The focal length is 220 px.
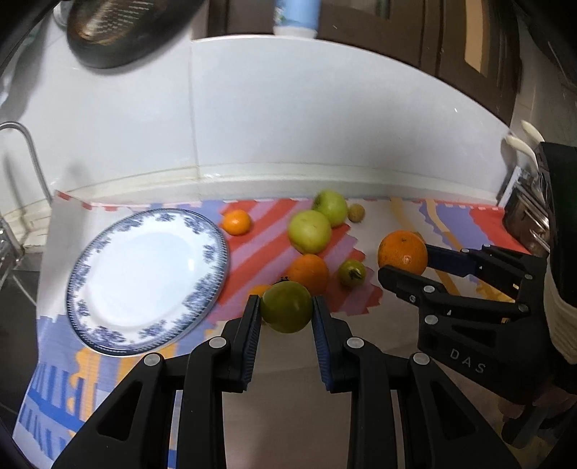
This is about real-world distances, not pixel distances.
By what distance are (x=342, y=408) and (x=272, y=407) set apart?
0.055 meters

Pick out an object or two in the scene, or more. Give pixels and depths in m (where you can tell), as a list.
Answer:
- dark pan (119, 32)
- small brown fruit (356, 213): 0.303 m
- blue-and-white plate (144, 277): 0.212 m
- white tiled wall (288, 119): 0.262 m
- small green persimmon (351, 272): 0.214 m
- tangerine (236, 222): 0.264 m

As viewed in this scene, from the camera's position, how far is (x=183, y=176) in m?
0.292

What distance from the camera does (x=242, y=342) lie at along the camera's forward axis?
78 millimetres

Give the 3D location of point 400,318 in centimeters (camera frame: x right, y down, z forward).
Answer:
(11.9, 7.6, 20.0)

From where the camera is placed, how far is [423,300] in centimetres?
10.6

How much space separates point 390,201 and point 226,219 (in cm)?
27.0

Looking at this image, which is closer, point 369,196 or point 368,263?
point 368,263

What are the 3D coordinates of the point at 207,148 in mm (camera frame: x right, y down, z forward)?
(-108, -134, 273)

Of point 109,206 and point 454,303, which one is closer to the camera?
point 454,303

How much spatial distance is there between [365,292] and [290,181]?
186 millimetres

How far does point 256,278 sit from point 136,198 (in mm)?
238

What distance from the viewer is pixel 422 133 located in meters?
0.284

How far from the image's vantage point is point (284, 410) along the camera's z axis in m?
0.135

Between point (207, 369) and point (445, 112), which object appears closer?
point (207, 369)

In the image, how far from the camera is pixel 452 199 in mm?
368

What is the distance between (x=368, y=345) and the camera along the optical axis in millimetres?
73

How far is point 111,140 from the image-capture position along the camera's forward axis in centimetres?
22.4
